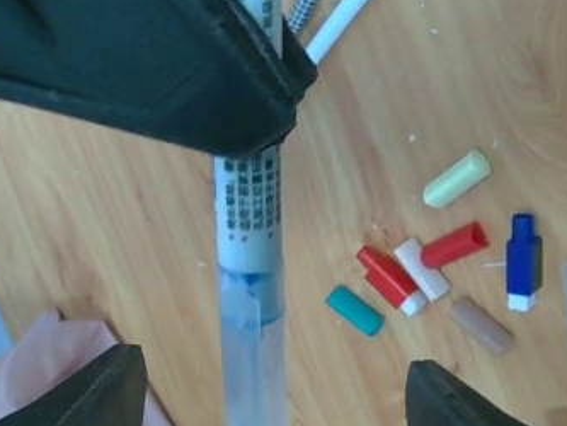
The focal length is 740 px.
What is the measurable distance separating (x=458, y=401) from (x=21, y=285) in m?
0.563

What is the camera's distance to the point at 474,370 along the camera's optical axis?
0.352m

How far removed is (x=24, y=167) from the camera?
1.830 feet

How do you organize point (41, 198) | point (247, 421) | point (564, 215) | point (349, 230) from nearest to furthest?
1. point (247, 421)
2. point (564, 215)
3. point (349, 230)
4. point (41, 198)

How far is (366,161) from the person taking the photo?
14.14 inches

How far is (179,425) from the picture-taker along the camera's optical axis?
1.723 ft

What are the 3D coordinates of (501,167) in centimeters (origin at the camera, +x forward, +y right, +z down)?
(31.6, 9.3, -1.9)

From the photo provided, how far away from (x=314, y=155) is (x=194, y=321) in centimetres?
16.0

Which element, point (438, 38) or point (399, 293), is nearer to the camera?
point (438, 38)

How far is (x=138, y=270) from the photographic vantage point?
503 millimetres

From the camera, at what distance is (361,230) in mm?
373

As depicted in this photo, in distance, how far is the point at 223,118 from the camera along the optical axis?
0.107 m

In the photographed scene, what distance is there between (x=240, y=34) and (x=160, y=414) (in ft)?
1.518

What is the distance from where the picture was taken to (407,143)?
343 millimetres

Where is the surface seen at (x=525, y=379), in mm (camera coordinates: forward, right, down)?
(336, 112, 77)

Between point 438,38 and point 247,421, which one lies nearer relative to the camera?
point 247,421

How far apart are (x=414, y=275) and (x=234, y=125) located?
253mm

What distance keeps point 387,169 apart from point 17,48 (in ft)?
0.851

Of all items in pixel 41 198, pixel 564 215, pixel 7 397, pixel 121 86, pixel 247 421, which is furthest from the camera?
pixel 41 198

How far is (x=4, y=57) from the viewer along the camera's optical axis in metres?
0.110

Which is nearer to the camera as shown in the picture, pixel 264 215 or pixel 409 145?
pixel 264 215

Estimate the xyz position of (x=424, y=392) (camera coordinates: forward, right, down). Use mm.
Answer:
(124, 24, 31)

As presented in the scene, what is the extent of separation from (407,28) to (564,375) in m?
0.168
